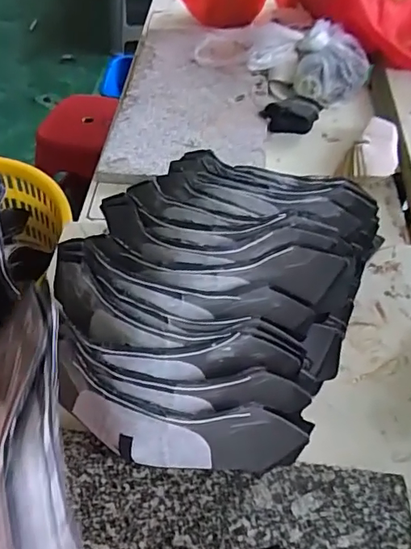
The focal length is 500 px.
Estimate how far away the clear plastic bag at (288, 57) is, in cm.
107.5
